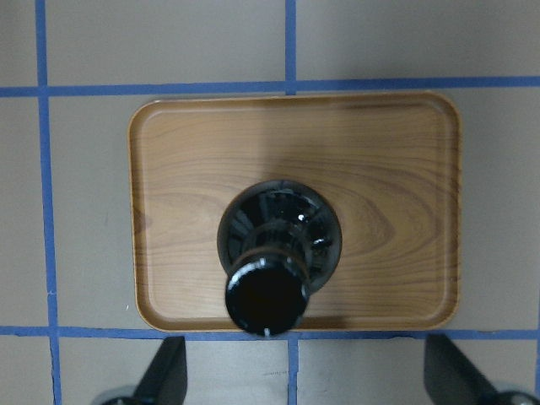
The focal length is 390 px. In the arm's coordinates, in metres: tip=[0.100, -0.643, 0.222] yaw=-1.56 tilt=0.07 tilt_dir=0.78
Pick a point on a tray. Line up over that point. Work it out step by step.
Tray: pixel (380, 153)
Where the gripper would land: (296, 249)
Gap right in the image: about 0.080 m
Gap up in the image: about 0.092 m
Image right, in the arm's axes = (cos(yaw), sin(yaw)) = (cos(-1.56), sin(-1.56)) = (0.011, -1.000)
Image up, in the arm's axes = (-sin(yaw), cos(yaw)) = (1.000, 0.011)
Move = gap right * image right + gap up * image up = 0.080 * (0.011, -1.000) + 0.092 * (1.000, 0.011) = (0.093, -0.079) m
New position = tip + move = (0.100, -0.643) + (0.093, -0.079) = (0.193, -0.722) m
Distance to move = sqrt(0.093^2 + (-0.079)^2) = 0.122 m
Lined up before moving (within 0.02 m)? 0.122 >= 0.02, so no
